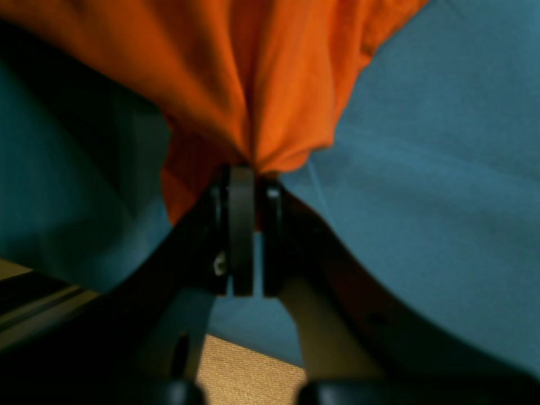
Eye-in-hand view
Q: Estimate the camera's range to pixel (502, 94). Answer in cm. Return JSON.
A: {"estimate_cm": 21.4}
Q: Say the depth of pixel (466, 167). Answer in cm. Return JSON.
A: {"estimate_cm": 21.2}
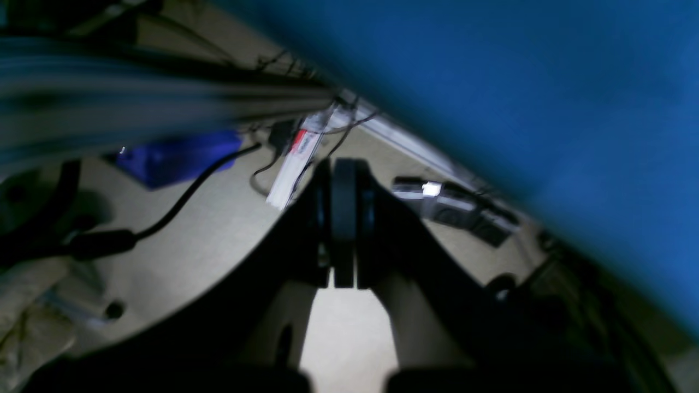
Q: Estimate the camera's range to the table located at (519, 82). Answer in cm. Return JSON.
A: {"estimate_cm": 12.3}
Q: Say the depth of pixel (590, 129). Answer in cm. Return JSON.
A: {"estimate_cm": 12.3}
